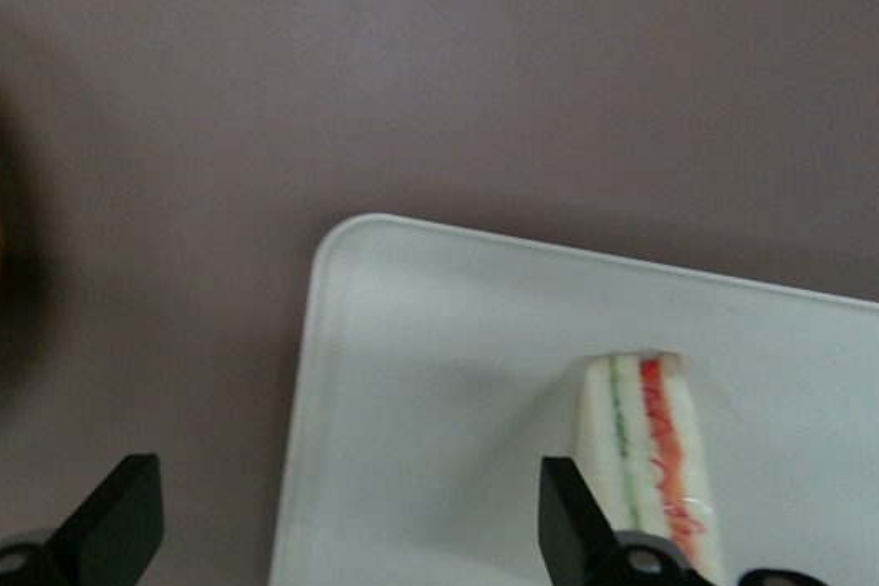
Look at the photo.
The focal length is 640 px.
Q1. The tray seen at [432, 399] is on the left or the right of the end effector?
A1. Right.

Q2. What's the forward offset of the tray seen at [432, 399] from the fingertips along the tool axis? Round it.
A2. 18 cm.

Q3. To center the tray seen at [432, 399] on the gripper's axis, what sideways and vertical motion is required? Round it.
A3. Right 3 cm, down 6 cm.

